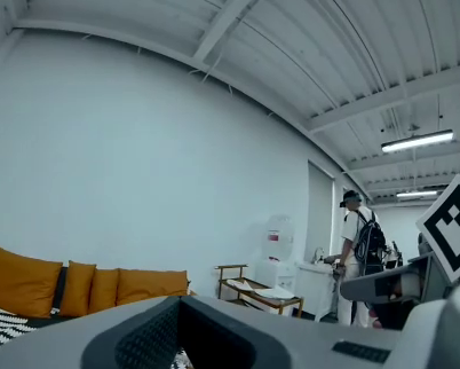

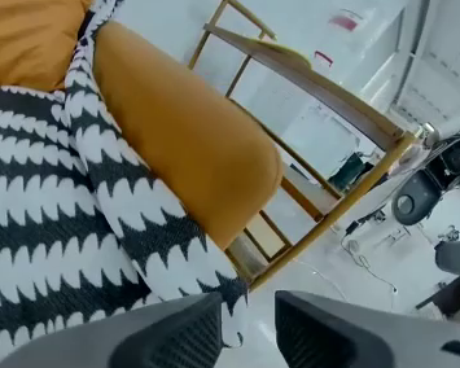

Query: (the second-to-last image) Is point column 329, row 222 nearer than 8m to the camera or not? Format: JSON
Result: {"value": true}
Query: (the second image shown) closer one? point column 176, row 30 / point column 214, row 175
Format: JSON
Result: {"value": "point column 214, row 175"}
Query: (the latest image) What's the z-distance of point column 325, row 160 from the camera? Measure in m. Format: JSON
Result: {"value_m": 1.58}
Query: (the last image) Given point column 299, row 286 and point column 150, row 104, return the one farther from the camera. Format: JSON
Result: {"value": "point column 299, row 286"}
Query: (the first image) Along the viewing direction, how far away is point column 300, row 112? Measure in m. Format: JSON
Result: {"value_m": 2.56}
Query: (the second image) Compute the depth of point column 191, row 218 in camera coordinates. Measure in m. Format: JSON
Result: {"value_m": 0.16}
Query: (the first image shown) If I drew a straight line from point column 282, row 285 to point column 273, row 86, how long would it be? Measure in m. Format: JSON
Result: {"value_m": 2.23}
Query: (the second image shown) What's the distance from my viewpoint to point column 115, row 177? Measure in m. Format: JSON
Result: {"value_m": 0.15}
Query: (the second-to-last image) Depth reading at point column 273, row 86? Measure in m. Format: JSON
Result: {"value_m": 2.14}
